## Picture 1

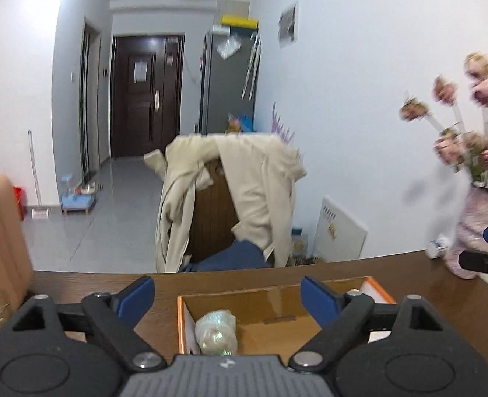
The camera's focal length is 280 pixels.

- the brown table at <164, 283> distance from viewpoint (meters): 0.478
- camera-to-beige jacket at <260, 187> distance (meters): 1.015
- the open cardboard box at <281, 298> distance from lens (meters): 0.407
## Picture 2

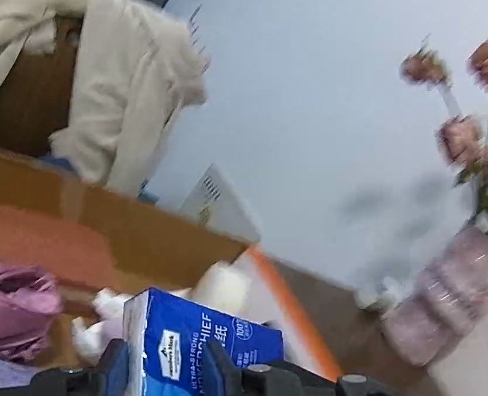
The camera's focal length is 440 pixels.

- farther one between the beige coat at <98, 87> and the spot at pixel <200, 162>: spot at pixel <200, 162>
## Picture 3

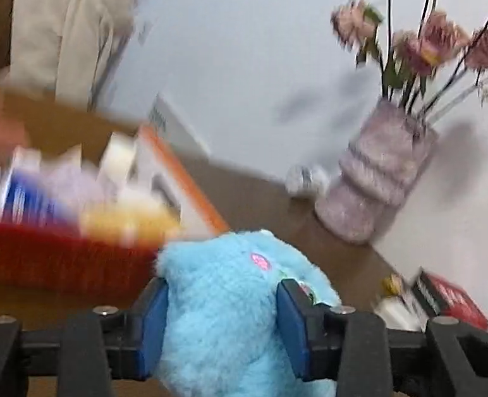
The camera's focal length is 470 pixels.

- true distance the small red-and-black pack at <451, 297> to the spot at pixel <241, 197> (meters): 0.341
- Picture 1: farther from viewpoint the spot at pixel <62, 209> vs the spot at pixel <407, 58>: spot at pixel <62, 209>
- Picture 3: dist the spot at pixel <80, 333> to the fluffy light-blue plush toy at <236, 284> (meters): 0.061
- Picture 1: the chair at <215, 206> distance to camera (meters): 1.009
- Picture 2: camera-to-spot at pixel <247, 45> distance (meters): 1.619
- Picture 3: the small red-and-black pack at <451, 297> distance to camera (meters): 0.611
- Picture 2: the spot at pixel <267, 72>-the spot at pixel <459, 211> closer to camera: spot at pixel <459, 211>
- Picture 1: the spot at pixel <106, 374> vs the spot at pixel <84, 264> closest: spot at pixel <106, 374>
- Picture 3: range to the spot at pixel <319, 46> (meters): 1.049
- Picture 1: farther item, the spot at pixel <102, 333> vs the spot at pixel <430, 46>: spot at pixel <430, 46>
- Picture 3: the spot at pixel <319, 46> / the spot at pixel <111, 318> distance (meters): 1.042
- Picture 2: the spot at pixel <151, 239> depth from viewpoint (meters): 0.355
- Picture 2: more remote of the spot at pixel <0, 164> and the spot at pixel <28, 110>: spot at pixel <28, 110>
